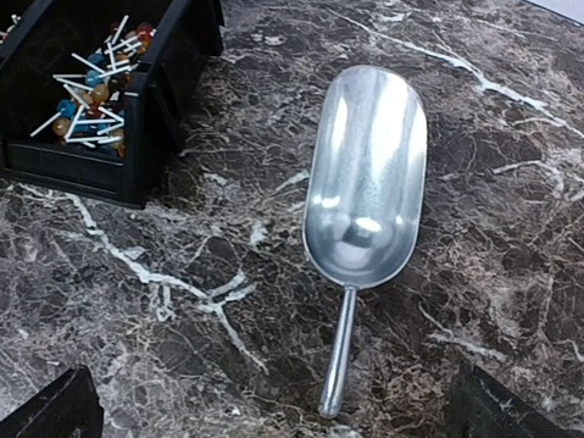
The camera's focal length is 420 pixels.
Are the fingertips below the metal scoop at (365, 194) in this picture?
Yep.
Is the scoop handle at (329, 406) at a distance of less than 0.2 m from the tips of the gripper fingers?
Yep.
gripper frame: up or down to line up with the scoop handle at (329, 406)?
down
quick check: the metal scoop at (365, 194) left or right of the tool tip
right
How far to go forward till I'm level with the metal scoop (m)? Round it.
0.12
